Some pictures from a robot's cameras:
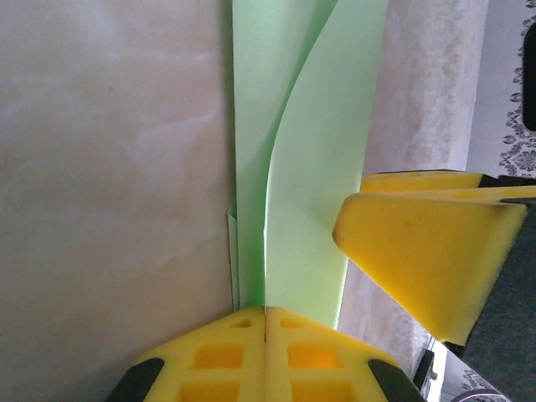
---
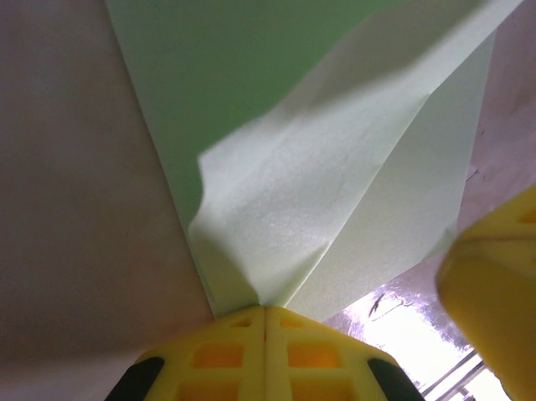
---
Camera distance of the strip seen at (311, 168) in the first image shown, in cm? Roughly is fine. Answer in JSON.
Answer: {"answer_cm": 10}
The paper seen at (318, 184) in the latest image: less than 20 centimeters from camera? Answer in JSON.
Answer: {"answer": true}
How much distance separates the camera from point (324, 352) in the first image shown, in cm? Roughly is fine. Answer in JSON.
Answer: {"answer_cm": 7}
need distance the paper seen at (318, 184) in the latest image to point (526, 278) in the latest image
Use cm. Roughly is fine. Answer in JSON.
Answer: {"answer_cm": 4}
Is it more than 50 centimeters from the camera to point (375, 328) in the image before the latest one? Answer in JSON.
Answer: {"answer": false}
